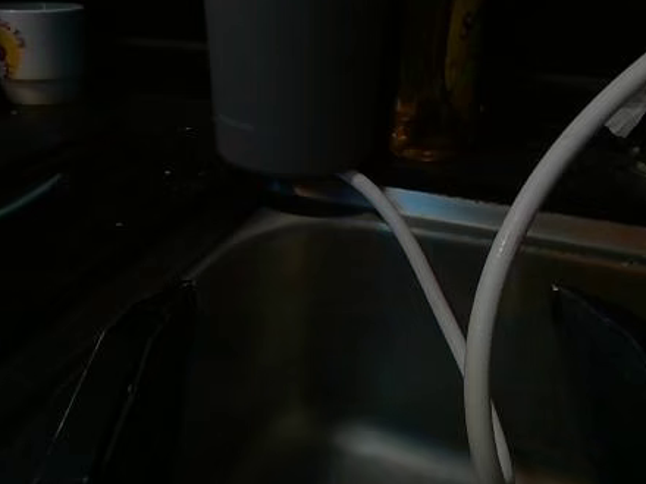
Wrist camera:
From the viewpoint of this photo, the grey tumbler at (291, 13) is 0.34 meters away.
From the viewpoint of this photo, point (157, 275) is 0.32 meters away.
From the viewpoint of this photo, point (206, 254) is 0.36 meters away.
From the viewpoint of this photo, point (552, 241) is 0.37 meters away.
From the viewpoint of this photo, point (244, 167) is 0.40 meters away.
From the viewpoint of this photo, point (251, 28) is 0.35 meters away.
